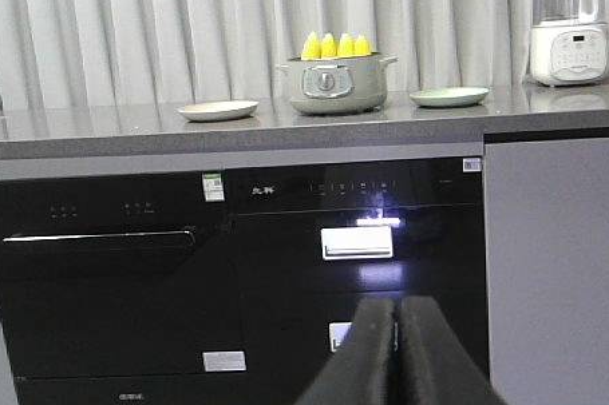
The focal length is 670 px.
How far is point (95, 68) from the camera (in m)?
2.10
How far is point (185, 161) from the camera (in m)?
1.49
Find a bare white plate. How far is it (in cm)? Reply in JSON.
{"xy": [206, 111], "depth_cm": 160.2}
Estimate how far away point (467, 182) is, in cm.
147.1
